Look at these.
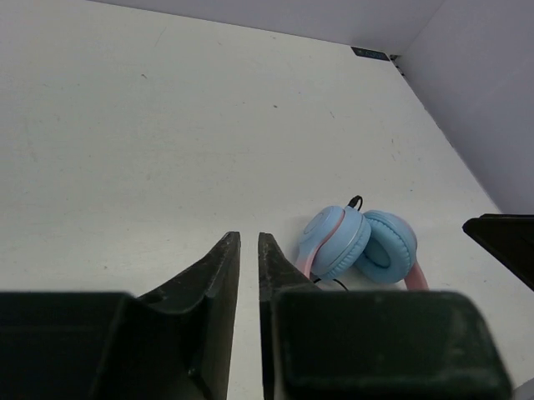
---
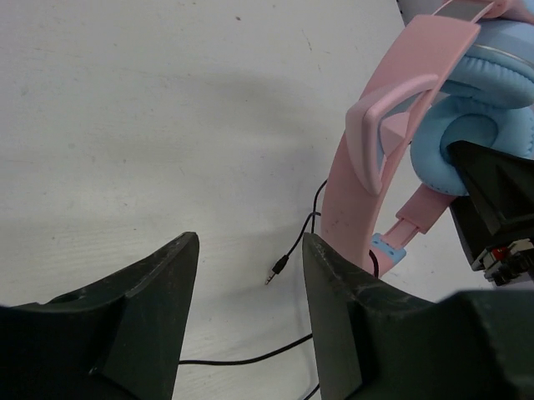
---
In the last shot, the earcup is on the right.
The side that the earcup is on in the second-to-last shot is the right.
